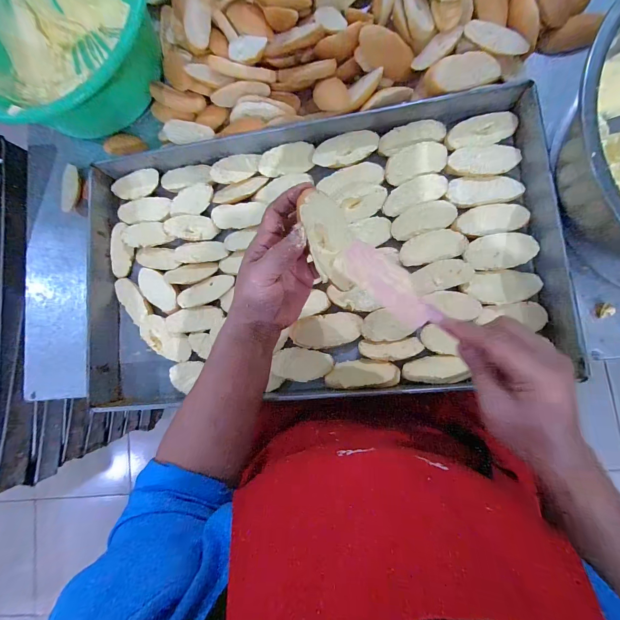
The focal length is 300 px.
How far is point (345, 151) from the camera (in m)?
0.41
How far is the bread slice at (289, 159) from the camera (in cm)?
42.8
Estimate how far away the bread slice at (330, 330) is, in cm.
39.6
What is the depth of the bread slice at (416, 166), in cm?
39.7
